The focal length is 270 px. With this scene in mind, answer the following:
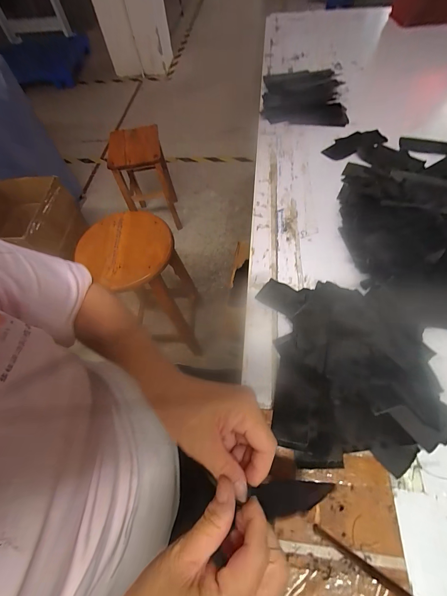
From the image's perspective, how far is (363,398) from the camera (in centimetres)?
35.5

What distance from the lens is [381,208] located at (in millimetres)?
461

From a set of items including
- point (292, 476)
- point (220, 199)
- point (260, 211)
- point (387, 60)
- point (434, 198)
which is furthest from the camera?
point (220, 199)

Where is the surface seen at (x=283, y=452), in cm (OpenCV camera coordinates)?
(7.4, 19.1, 33.2)

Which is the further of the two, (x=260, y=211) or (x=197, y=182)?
(x=197, y=182)

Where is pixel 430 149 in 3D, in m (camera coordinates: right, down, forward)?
(0.503, -0.362, 0.652)

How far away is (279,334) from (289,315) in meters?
0.037

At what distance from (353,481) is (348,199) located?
0.475 metres

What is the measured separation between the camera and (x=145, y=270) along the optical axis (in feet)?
2.406

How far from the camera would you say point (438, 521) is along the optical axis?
0.303 metres

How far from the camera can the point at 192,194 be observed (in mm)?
1830

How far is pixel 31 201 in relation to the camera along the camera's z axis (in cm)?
117.7

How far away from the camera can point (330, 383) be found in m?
0.370

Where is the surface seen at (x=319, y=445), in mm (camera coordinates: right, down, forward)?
(119, 183, 332)

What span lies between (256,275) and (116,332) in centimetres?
28.3

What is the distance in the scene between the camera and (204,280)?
4.867ft

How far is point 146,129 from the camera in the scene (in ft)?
4.498

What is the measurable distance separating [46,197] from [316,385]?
133.9cm

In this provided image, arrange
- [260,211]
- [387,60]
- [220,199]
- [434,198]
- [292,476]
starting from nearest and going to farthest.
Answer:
[292,476] → [434,198] → [260,211] → [387,60] → [220,199]

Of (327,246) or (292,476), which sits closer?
(292,476)

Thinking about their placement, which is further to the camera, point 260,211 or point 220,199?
point 220,199

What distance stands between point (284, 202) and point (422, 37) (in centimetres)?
114.9

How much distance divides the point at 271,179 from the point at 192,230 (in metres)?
1.062
